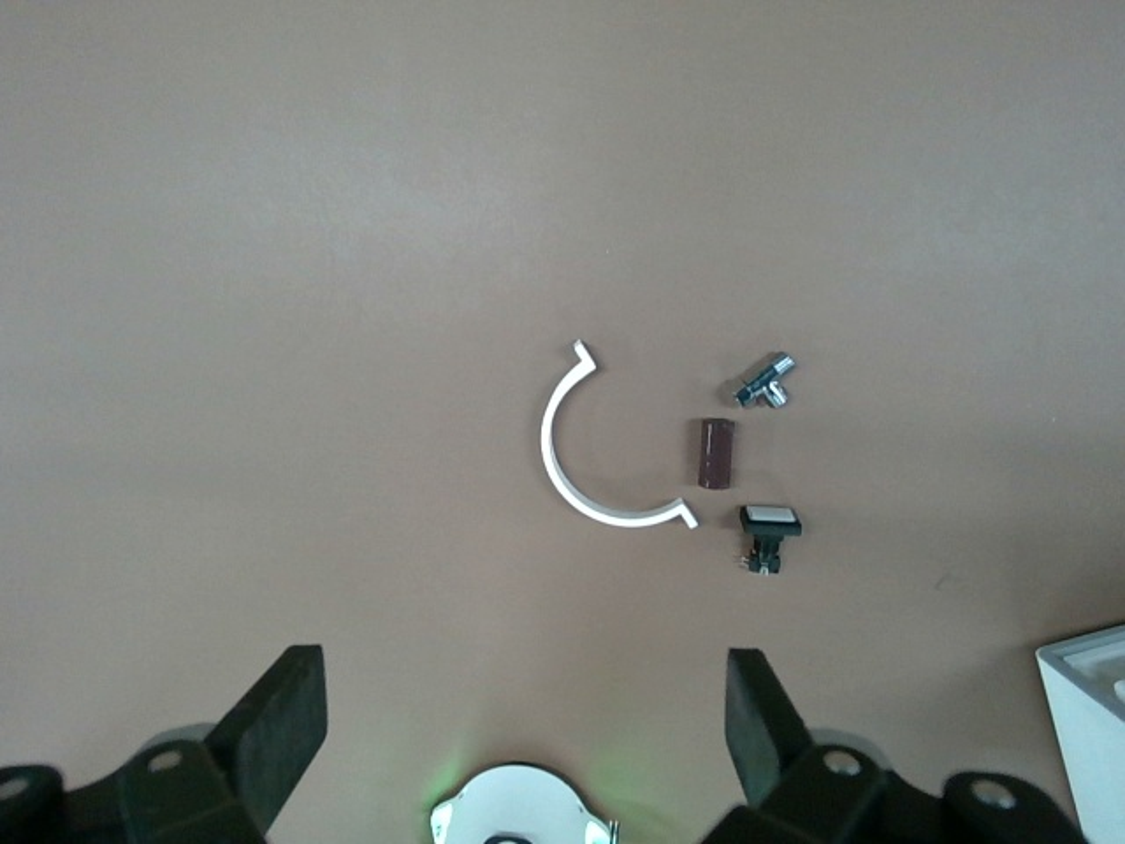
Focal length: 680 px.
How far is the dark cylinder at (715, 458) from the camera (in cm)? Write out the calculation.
Real span ≈ 6.2 cm
Edge pixels: (714, 488), (718, 420)
Apparent span = √((718 - 714)² + (488 - 420)²) = 68 px
Distance = focal length × real span / apparent span = 680 × 6.2 / 68 = 62.0 cm
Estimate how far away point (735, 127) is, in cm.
57.9
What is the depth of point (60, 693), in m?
0.736
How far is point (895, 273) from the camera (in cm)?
59.4
